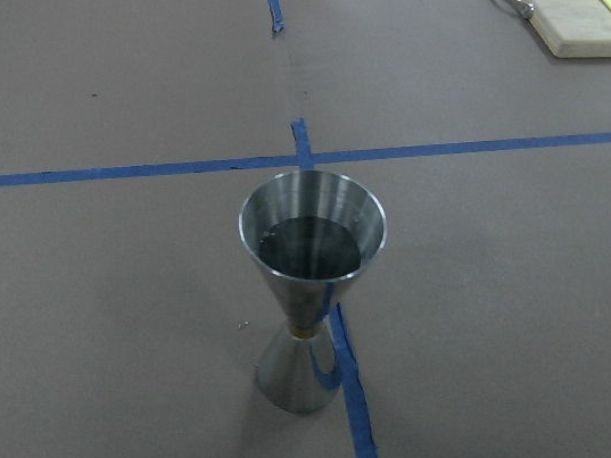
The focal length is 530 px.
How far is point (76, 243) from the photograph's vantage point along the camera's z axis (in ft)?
0.998

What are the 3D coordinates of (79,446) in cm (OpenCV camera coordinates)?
(-10.0, 9.6, 23.6)

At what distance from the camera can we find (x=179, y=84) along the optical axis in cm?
39.9

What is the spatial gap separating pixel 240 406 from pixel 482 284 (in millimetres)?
149

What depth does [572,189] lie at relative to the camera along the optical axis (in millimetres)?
349

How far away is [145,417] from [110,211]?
0.425 ft

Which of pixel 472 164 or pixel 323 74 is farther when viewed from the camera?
pixel 323 74

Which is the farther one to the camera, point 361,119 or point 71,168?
point 361,119

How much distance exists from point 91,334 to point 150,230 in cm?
7.0

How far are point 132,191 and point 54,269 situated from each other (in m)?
0.067

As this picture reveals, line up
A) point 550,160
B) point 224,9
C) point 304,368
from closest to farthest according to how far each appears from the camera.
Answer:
point 304,368, point 550,160, point 224,9

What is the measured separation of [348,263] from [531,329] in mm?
145

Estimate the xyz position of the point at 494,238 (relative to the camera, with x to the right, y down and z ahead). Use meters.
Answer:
(0.115, 0.006, 0.320)

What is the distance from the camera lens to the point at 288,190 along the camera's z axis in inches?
7.47

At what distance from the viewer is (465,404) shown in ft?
0.838

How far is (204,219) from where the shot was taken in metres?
0.319

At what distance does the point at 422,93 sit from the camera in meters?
0.405

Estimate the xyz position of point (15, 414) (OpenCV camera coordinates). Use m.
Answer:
(-0.133, 0.085, 0.244)

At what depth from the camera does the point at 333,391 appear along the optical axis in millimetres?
253

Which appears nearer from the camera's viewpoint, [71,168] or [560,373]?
[560,373]

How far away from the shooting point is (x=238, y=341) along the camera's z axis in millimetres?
271

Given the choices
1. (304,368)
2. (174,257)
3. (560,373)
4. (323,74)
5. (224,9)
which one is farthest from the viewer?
(224,9)

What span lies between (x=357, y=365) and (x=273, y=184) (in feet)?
0.397
